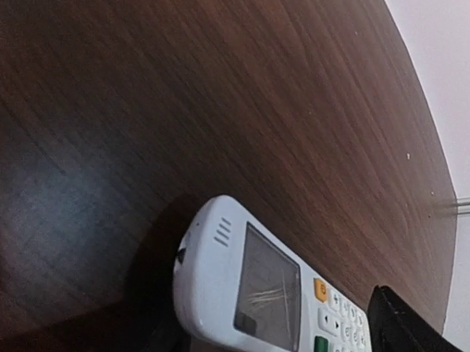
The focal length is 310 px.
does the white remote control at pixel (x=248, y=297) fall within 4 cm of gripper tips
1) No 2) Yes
2

